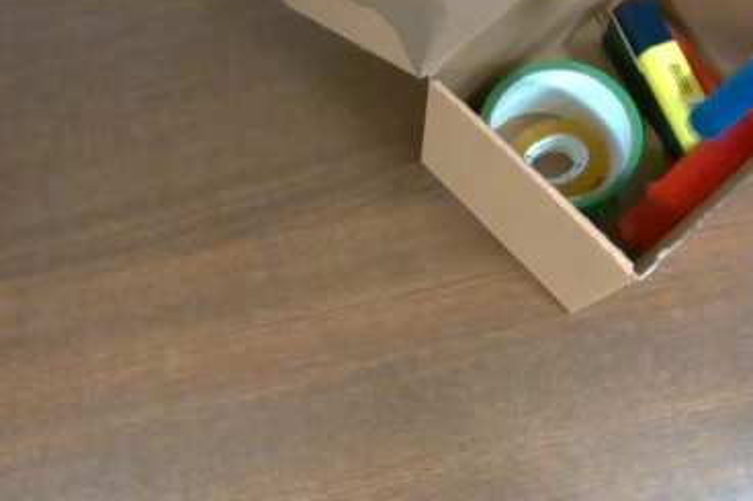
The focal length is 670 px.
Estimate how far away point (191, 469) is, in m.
0.399
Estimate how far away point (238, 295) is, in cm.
41.7
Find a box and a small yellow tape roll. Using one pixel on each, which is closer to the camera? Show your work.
Box: pixel (463, 9), depth ≈ 32.9 cm
Small yellow tape roll: pixel (563, 138), depth ≈ 40.1 cm
Compare the depths: 32.9 < 40.1
Answer: box
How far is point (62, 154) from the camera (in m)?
0.443
